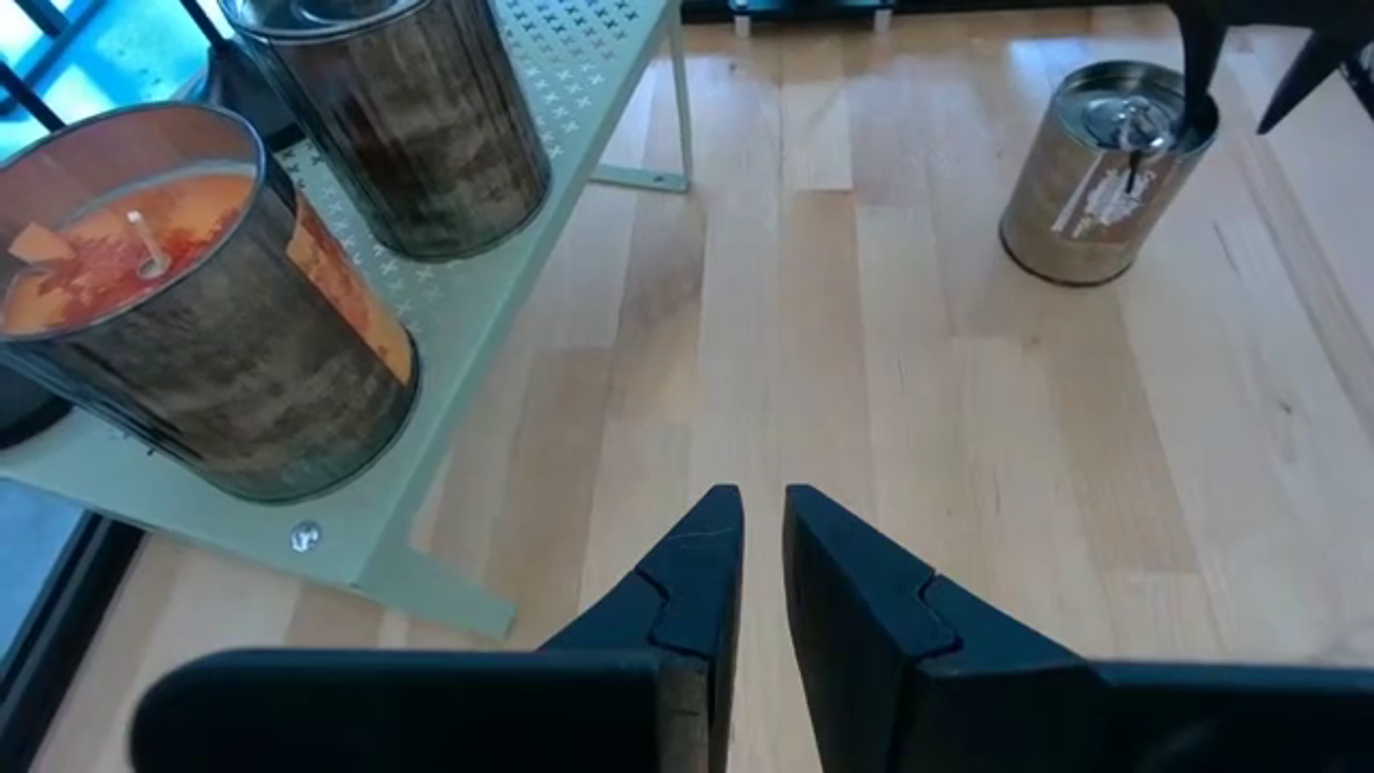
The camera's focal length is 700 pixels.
Of the tin located at [1113, 157] and the candlestick holder located at [198, 321], the camera is closer to the candlestick holder.
The true width of the tin located at [1113, 157] is 73 mm.
A string stretched from the tin located at [1113, 157] to the candlestick holder located at [198, 321] would measure 368 mm.
